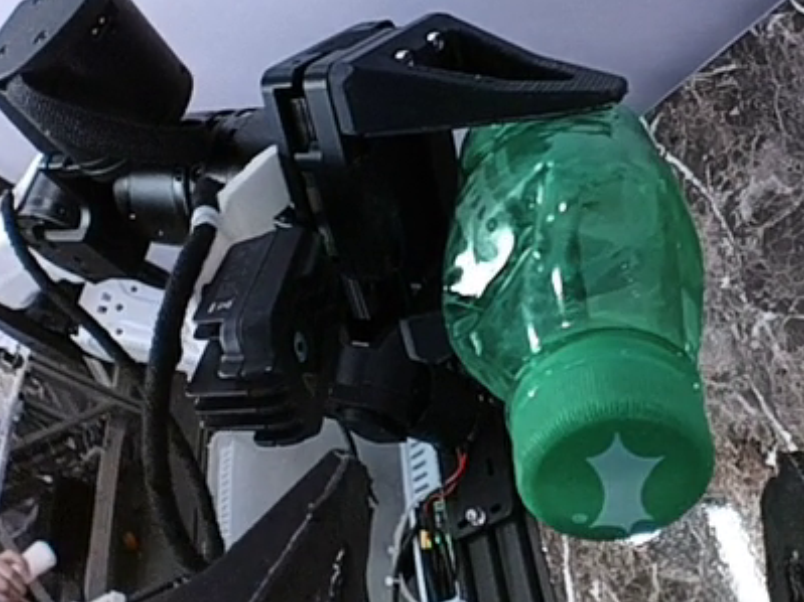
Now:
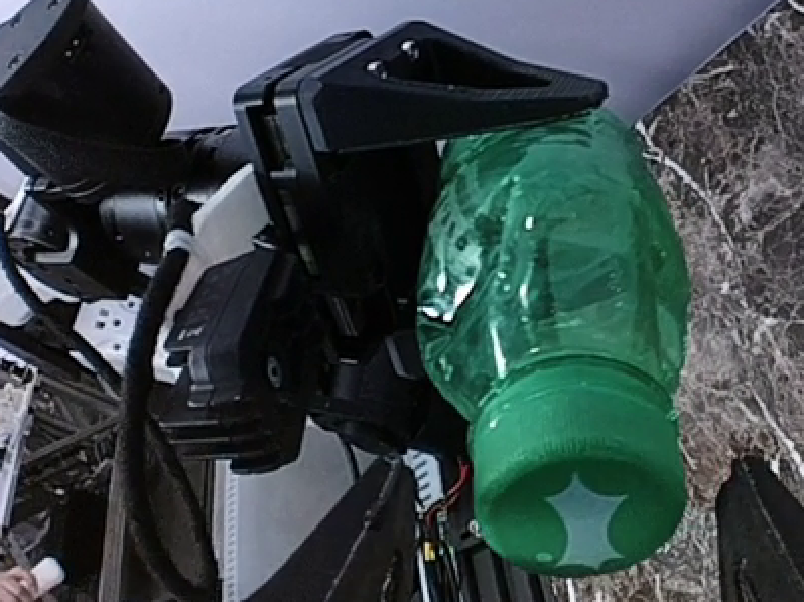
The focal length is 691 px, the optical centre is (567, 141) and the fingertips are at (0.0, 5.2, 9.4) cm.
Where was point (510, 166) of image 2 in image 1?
[541, 153]
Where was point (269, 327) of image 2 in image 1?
[295, 303]
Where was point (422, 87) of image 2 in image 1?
[449, 76]
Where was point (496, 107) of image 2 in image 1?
[521, 98]
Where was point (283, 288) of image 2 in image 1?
[310, 266]
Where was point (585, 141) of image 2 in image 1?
[609, 133]
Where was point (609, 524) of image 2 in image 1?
[644, 485]
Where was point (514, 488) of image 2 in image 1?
[558, 448]
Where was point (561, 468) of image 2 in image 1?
[604, 428]
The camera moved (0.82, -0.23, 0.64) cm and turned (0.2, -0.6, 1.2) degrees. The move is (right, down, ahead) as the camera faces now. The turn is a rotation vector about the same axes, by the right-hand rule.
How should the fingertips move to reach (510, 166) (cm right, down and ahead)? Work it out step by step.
Match in image 1: (541, 153)
Lens distortion: small
Corrected for the turn = (541, 153) rotated by (-0.2, 0.6, -1.2) degrees = (549, 156)
Parallax in x = 549 − 510 = 39 px
Pixels from centre = 549 − 567 = -18 px
Depth = (focal length × move right − pixels from centre × move ahead) ÷ parallax = (691 × 0.82 − (-18) × 0.64) ÷ 39 = (566.62 − (-11.52)) ÷ 39 = 578.14 ÷ 39 = 14.8 cm
Right of the camera = (x − centre x) × depth ÷ focal length = (510 − 567) × 14.8 ÷ 691 = -1.2 cm
Down from the camera = (y − centre y) × depth ÷ focal length = (166 − 141) × 14.8 ÷ 691 = 0.5 cm
From the fingertips = (right, down, depth) − fingertips = (-1.2, 0.5, 14.8) − (0.0, 5.2, 9.4) = (-1.2, -4.7, 5.4) cm
Would the fingertips close on that exact spot? no
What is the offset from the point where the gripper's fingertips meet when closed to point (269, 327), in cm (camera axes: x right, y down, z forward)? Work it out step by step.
Match in image 1: (295, 303)
Lens distortion: too large to triangulate
Depth ≈ 14.2 cm
Right of the camera ≈ -6.7 cm
Down from the camera ≈ 4.2 cm
From the fingertips = (right, down, depth) − fingertips = (-6.7, 4.2, 14.2) − (0.0, 5.2, 9.4) = (-6.7, -1.0, 4.8) cm
Would the fingertips close on that exact spot? no
